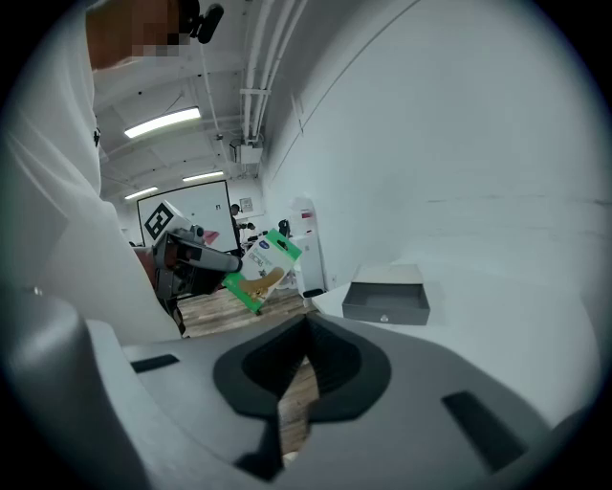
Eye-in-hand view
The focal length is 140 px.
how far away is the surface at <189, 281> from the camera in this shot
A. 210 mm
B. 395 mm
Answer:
A.
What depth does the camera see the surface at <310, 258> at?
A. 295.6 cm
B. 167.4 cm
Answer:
B.
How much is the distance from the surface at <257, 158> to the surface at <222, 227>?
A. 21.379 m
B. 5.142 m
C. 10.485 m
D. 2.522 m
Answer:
D.
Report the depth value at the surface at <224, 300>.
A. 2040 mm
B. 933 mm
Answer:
A.
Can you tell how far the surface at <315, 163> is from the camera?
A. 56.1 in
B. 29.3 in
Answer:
A.
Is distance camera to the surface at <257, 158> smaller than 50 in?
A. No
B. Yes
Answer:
A.
